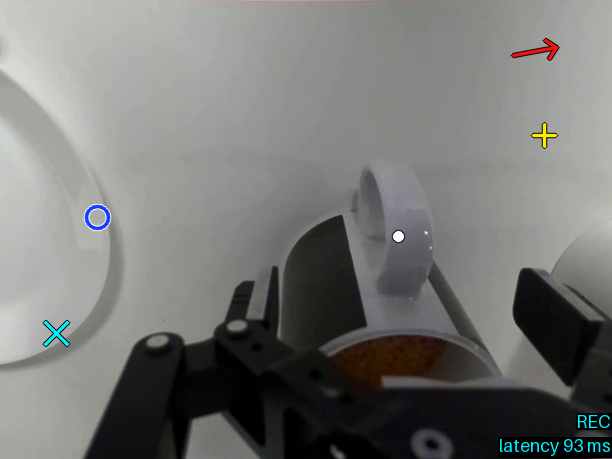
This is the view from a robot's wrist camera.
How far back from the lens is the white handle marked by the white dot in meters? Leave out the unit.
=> 0.146
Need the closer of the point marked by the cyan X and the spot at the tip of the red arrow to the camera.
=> spot at the tip of the red arrow
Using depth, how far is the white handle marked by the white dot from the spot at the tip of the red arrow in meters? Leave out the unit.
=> 0.133
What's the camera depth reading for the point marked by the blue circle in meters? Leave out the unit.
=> 0.218
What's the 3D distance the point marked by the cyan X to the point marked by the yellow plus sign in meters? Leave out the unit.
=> 0.281
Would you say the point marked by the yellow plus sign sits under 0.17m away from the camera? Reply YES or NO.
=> NO
